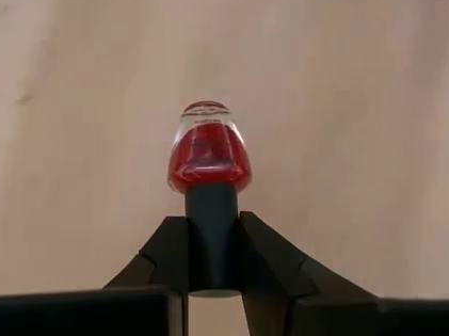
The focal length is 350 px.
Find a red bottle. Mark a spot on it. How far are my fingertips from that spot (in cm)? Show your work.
Where the fingertips would meet: pixel (214, 225), depth ≈ 11.0 cm
Red bottle: pixel (208, 159), depth ≈ 10.5 cm
Forward = object depth - fingertip depth = 10.5 - 11.0 = -0.5 cm
Right of the fingertips ≈ -0.2 cm
Down from the fingertips ≈ -2.1 cm
Straight-line distance = √(forward² + right² + down²) = √((-0.5)² + (-0.2)² + (-2.1)²) = 2.2 cm
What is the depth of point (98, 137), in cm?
17.6
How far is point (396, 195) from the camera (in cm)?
17.0
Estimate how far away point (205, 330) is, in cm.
16.4
